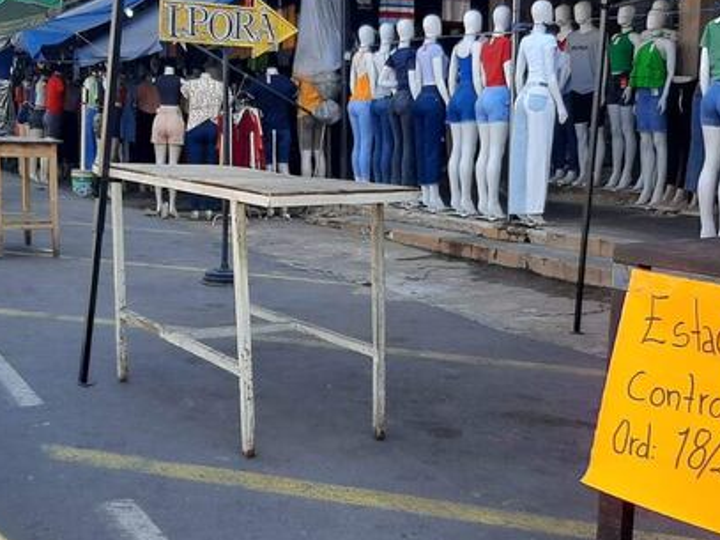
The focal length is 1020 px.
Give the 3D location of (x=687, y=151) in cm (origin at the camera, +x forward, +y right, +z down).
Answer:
(1098, 345, -125)

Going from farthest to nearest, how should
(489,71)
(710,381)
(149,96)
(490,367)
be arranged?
1. (149,96)
2. (489,71)
3. (490,367)
4. (710,381)

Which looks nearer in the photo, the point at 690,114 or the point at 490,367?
the point at 490,367

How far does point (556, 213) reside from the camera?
1123 centimetres

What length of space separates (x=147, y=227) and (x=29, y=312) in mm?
5250

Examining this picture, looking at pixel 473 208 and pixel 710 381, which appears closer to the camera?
pixel 710 381

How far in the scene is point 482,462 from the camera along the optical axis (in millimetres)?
4408

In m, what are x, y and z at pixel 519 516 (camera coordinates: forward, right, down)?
(3.85, 0.60, 0.93)

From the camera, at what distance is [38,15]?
15535 millimetres

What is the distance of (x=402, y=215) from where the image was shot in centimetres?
1184

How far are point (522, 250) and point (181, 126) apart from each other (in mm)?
5810

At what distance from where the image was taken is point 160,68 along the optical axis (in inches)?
582

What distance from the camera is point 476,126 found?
10.7 metres

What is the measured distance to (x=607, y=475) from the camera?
2.97m

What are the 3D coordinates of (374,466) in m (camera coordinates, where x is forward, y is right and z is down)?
(4.32, 0.06, 0.83)

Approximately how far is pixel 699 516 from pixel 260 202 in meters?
1.99

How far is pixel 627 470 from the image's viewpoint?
2927 mm

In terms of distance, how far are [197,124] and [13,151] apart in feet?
14.2

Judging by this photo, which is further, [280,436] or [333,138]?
[333,138]

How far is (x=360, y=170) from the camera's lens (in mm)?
12503

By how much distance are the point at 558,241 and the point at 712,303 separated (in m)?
6.87

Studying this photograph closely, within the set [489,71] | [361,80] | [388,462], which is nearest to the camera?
[388,462]

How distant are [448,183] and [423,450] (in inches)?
325
